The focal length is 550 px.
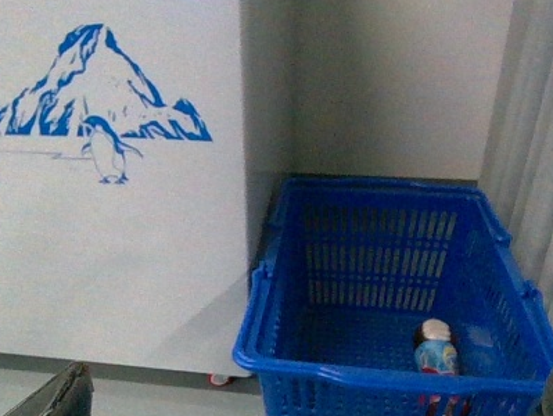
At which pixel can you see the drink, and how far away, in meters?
(434, 351), 0.773 meters

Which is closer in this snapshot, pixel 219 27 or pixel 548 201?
pixel 219 27

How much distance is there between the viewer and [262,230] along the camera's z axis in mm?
775

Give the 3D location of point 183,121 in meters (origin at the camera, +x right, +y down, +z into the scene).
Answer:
(-0.103, -0.095, 0.620)

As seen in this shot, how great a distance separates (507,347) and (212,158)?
0.406 m

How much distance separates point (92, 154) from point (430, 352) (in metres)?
0.528

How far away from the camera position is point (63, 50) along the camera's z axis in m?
0.592

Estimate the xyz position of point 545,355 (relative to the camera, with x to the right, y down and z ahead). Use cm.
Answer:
(26.4, 14.5, 53.2)

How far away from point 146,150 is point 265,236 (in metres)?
0.214

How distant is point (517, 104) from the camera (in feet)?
3.039

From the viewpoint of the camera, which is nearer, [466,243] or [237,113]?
[237,113]

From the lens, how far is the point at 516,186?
945mm

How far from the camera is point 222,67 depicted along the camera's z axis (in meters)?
0.591

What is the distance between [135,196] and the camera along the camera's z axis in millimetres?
665

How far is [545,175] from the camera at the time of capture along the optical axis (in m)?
0.809

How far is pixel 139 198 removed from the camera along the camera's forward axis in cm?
66.6

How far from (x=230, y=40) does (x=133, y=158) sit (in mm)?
176
